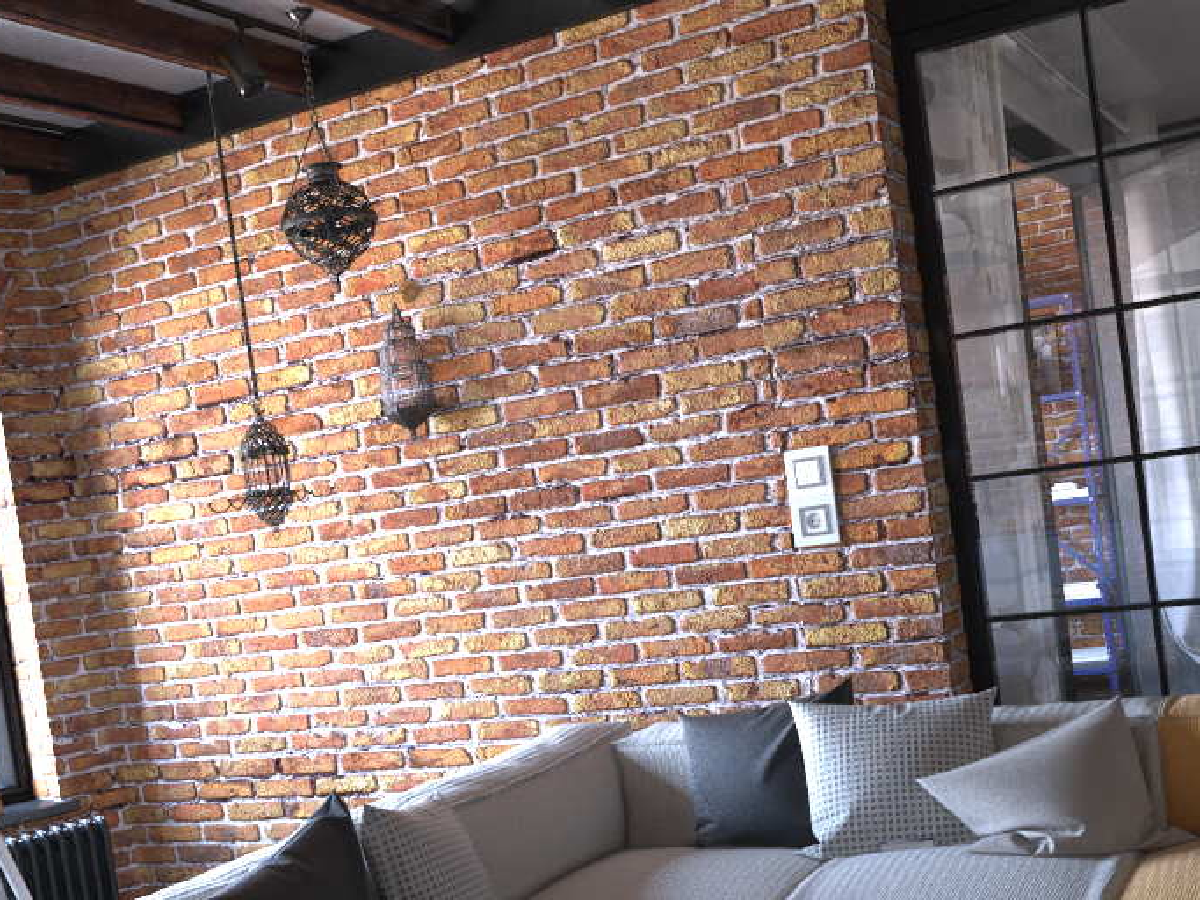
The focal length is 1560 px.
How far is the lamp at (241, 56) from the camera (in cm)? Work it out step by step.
Edge pixels: (227, 40), (253, 96)
Real span ≈ 17.1 cm
Apparent span = √((253 − 227)² + (96 − 40)²) = 62 px
Distance = focal length × real span ÷ apparent span = 1560 × 17.1 ÷ 62 = 430.3 cm
